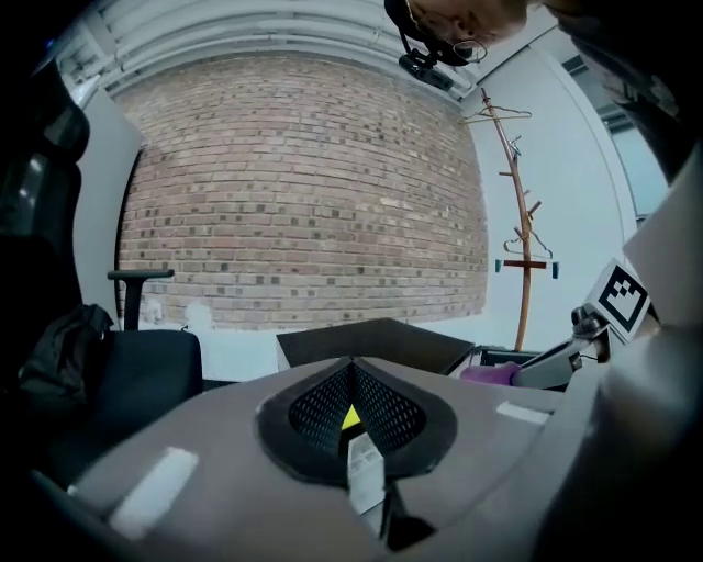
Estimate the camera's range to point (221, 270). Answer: 26 inches
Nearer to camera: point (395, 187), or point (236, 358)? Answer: point (236, 358)
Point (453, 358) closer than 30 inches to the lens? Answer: yes
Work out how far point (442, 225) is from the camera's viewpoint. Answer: 40 inches
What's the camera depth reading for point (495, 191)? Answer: 41 inches
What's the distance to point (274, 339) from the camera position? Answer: 29 inches
